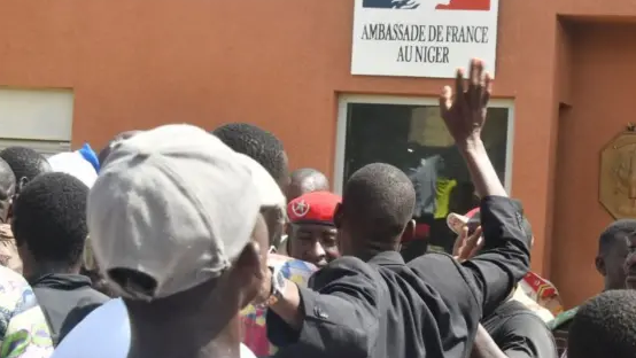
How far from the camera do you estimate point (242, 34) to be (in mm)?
9437

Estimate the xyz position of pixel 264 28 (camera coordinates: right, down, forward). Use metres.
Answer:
(-0.41, -1.16, 9.40)

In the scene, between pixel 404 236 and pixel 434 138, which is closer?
pixel 404 236

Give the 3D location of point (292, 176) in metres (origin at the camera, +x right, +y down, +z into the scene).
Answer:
(-0.15, -0.02, 6.99)

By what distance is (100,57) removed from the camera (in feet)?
31.7

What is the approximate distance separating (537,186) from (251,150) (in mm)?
5769

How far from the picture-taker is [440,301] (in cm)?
331

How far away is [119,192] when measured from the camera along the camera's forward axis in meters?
1.83

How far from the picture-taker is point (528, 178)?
8.91 meters

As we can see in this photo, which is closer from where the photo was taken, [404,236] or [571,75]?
[404,236]

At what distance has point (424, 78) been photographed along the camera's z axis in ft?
29.9

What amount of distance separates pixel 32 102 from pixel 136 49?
101cm

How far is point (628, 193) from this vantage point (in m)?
9.09

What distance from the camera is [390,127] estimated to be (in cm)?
941

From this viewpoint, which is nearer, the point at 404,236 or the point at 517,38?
the point at 404,236

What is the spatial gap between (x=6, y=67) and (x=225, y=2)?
6.20 feet

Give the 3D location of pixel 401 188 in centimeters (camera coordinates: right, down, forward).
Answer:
(24, 3, 358)

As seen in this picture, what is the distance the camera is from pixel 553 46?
886 cm

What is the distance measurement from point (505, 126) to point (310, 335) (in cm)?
651

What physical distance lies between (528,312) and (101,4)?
6187 millimetres

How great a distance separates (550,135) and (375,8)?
5.29 feet
